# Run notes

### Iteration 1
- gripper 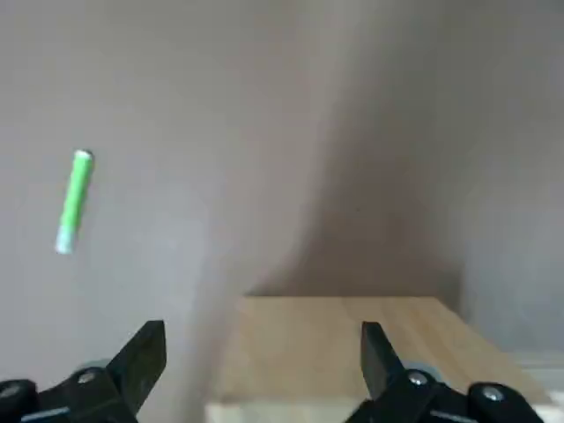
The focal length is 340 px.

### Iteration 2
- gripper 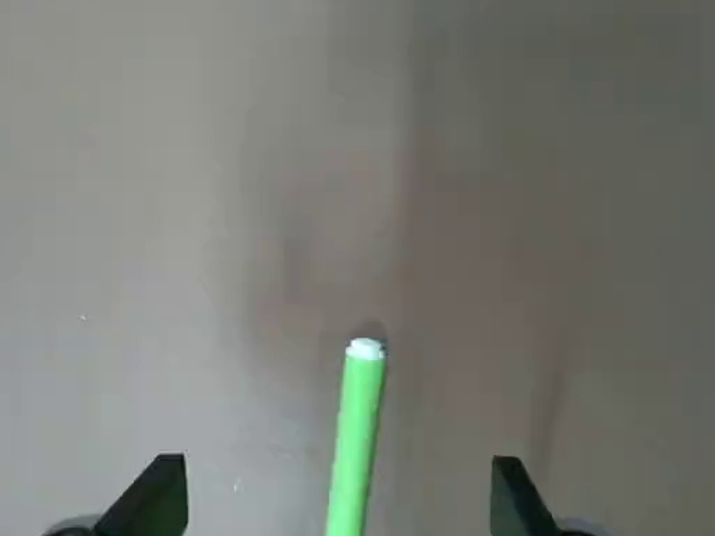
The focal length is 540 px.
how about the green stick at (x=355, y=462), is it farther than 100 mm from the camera Yes
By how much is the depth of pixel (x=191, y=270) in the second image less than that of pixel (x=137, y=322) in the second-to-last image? 241 mm
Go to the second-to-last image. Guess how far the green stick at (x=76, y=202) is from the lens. Roughly 411 mm
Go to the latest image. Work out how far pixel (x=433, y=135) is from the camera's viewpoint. Roughly 183 mm
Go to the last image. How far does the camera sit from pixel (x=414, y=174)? Roughly 185 mm
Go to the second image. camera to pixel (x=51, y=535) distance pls Roughly 98 mm
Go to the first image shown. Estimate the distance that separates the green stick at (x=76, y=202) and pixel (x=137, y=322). Roughly 167 mm
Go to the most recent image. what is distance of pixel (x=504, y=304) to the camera Roughly 188 mm
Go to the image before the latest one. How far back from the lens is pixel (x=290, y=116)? Roughly 400 mm
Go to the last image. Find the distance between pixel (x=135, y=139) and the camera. Roughly 189 mm
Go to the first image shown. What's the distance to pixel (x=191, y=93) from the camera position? Roughly 397 mm
